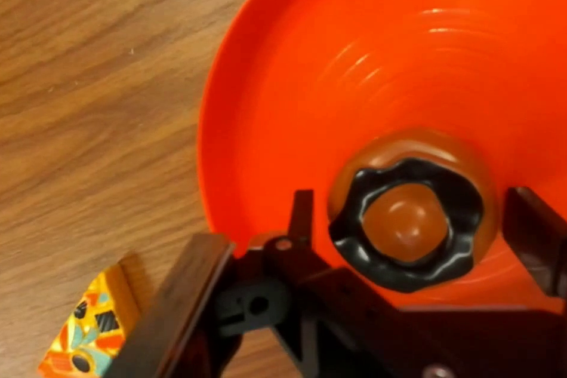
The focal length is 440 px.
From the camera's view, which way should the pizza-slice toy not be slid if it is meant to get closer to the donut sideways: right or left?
left

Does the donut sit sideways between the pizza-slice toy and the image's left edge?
no

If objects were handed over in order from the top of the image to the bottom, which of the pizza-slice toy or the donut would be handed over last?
the pizza-slice toy

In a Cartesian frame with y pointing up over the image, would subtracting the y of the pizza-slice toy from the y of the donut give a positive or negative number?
positive

